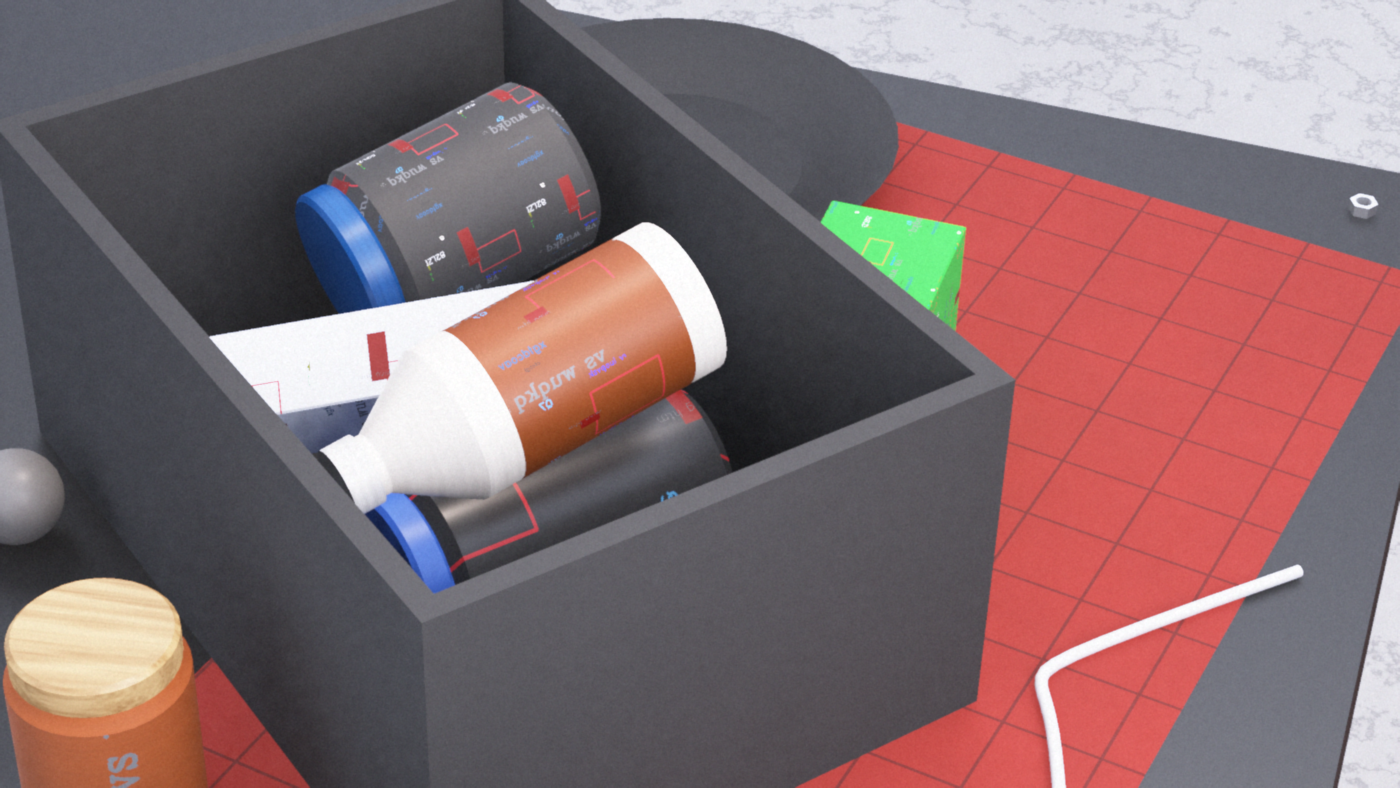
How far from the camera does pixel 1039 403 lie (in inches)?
51.38

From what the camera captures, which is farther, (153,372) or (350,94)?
(350,94)

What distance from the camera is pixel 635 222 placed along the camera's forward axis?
48.65 inches

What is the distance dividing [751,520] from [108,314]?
0.985 feet

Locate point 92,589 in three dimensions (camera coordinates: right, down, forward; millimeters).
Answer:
(-231, 74, 1025)

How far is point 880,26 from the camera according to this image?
10.688 ft

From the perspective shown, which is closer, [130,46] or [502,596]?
[502,596]

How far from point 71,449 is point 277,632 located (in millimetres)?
222

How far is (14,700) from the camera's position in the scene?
3.287ft

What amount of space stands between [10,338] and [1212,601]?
0.594 m

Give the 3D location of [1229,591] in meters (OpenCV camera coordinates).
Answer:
(0.234, 0.087, 1.191)

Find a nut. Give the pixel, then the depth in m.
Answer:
[1363, 206], 1.439 m

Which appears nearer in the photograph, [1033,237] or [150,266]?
[150,266]

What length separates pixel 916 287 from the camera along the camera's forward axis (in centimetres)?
125.0

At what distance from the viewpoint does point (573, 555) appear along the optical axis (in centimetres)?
94.8

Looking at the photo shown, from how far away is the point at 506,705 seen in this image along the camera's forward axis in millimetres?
966

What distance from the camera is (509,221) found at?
46.09 inches

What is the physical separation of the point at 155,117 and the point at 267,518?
0.258 metres
